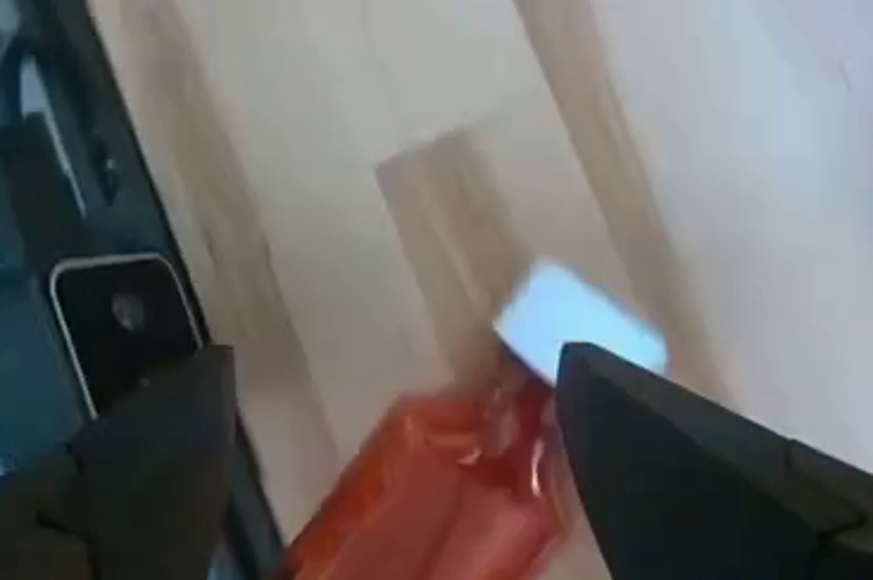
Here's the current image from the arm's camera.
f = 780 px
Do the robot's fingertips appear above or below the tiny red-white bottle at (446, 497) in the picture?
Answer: above
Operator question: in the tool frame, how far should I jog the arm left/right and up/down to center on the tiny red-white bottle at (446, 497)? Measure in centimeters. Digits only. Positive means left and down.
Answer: (-1.6, 5.8)
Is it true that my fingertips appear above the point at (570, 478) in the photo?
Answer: yes
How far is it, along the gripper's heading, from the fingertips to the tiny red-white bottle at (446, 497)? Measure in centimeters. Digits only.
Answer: 4.4
